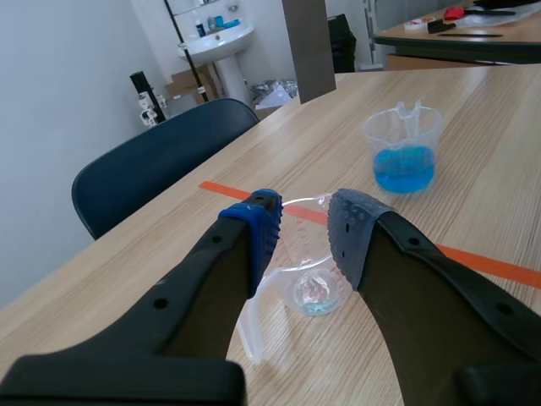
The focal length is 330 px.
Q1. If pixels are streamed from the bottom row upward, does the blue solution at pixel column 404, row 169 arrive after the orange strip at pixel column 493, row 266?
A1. yes

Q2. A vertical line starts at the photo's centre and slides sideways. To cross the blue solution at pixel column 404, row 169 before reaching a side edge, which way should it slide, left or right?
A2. right

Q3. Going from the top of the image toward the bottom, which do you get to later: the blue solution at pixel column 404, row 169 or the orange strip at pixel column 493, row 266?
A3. the orange strip

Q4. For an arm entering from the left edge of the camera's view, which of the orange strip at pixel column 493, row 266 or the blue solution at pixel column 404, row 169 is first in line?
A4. the blue solution

